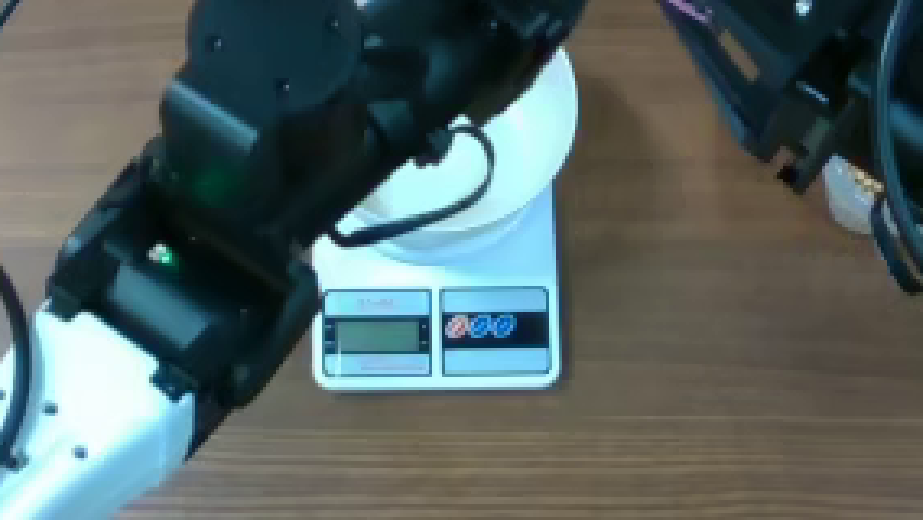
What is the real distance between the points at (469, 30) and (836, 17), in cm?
13.4
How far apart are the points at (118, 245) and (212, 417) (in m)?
0.070
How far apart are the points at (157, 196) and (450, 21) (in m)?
0.126
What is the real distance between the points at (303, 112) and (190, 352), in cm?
9.4
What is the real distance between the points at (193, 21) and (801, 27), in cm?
22.8
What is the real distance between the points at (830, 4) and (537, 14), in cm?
11.7
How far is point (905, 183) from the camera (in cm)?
56.3
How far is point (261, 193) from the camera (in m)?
0.486
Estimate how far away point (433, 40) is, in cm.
54.3
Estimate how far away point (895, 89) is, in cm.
54.9
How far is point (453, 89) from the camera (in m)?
0.550
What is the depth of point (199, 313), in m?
0.508
